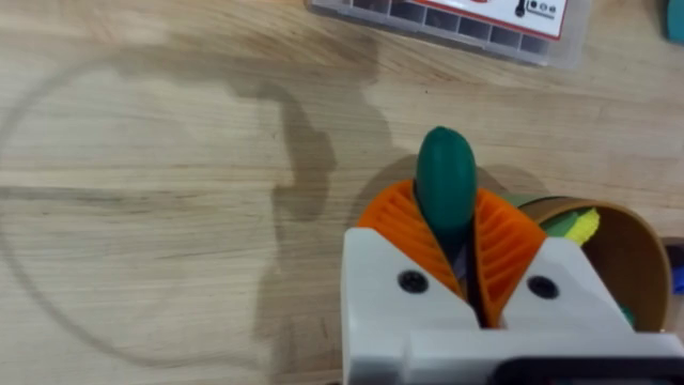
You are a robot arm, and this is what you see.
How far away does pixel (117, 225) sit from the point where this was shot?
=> 25.6 centimeters
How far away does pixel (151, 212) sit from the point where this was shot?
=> 26.0 centimeters
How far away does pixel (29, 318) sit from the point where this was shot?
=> 25.0 centimeters
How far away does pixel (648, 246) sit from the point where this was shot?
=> 25.2 centimeters
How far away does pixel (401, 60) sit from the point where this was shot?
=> 29.1 centimeters
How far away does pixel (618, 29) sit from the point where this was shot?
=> 33.4 centimeters
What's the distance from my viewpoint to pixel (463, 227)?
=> 14.8 centimeters
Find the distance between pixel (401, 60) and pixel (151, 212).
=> 20.8 centimeters
